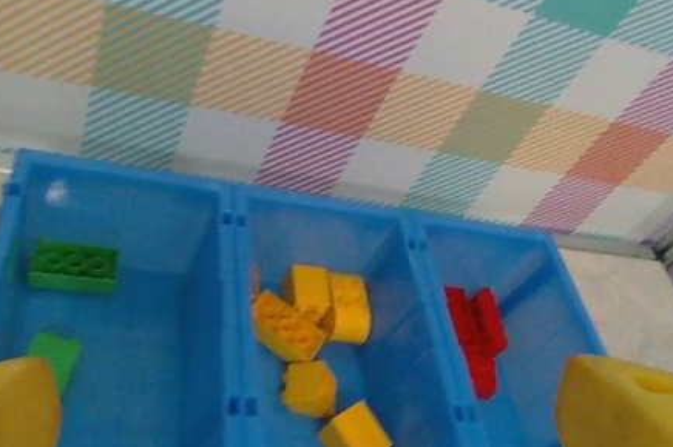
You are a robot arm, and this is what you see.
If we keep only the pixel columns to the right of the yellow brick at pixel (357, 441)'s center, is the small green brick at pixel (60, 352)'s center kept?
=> no
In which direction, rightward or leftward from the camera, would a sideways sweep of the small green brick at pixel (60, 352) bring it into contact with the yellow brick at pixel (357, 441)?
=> rightward
